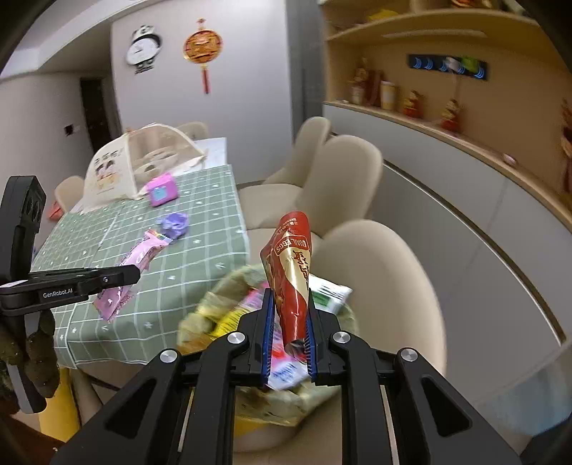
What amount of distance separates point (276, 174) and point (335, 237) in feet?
3.781

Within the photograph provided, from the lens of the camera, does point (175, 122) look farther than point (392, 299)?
Yes

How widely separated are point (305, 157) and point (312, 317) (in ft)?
3.858

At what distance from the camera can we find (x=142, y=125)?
1.674m

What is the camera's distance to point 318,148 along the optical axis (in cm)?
100.5

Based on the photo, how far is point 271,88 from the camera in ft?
5.939

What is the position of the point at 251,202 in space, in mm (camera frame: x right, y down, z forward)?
(-201, -218, 1246)

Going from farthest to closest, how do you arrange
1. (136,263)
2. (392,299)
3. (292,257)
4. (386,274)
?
1. (386,274)
2. (392,299)
3. (136,263)
4. (292,257)

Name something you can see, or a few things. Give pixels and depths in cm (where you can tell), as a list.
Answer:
- yellowish trash bag (231,288): 31.7 cm
- red foil snack packet (291,272): 10.3 cm
- mesh food cover (143,165)
- beige chair (379,272): 26.2 cm

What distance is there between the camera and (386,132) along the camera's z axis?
0.775 metres

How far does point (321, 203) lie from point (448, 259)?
1.757ft

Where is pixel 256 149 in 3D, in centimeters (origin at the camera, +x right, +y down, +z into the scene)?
(-32.1, -97.4, 220.2)

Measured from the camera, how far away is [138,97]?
147.8 cm

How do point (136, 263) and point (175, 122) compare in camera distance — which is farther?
point (175, 122)

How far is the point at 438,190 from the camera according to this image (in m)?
0.594

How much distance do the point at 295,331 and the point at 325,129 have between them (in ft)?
3.505

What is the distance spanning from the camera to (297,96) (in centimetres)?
169.8

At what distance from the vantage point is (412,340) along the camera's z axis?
0.175m
